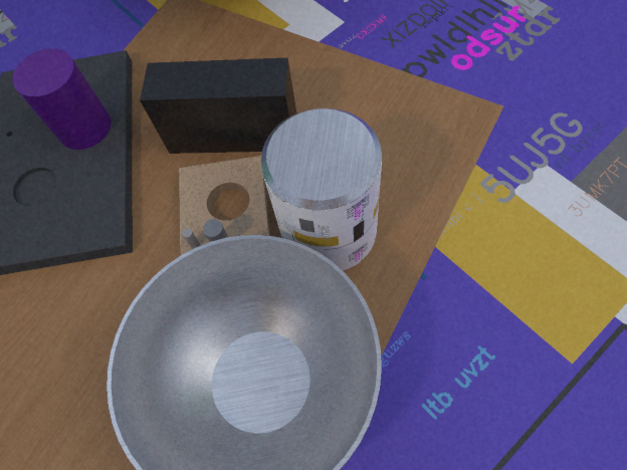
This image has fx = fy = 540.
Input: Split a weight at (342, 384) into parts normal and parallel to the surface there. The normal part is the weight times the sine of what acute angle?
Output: 51°
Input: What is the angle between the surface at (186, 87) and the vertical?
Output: 90°
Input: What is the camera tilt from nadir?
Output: 26°
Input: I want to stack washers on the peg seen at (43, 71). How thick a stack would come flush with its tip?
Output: 70 millimetres
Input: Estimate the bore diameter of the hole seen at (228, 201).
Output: 35 millimetres
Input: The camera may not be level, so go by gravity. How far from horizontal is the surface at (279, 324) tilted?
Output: 31°
